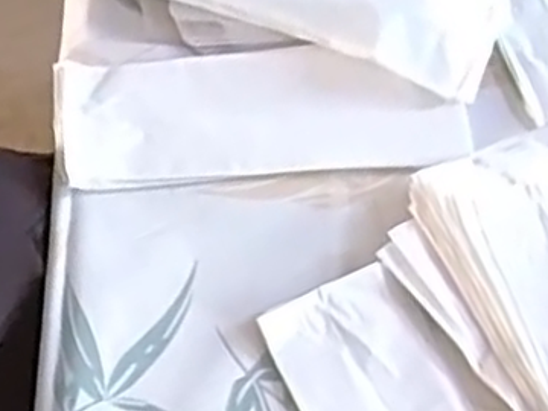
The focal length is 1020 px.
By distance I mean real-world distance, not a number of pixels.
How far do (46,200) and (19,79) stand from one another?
0.619m

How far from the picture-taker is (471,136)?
2.132 feet

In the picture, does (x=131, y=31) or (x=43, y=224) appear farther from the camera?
(x=131, y=31)

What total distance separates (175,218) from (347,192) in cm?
10.7

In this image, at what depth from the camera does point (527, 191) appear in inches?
24.15

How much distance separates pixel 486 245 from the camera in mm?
590

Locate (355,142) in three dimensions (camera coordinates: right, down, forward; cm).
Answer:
(5.1, -3.9, 64.2)

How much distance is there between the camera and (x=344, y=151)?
64.0cm

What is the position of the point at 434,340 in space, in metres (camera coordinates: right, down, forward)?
(0.092, 0.077, 0.593)

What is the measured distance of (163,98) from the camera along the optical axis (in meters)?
0.648

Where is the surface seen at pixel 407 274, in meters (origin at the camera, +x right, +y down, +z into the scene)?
(0.078, 0.041, 0.603)

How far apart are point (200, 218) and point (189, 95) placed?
0.273ft

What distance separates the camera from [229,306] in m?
0.601

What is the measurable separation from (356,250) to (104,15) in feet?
0.764

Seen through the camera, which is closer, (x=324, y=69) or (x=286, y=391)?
(x=286, y=391)

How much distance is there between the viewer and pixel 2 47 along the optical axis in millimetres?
1208

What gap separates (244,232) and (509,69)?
207 mm

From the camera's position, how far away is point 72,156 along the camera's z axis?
24.63 inches

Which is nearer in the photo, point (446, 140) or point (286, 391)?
point (286, 391)

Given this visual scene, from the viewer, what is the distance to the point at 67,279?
59.7cm

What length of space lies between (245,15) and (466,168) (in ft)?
0.557
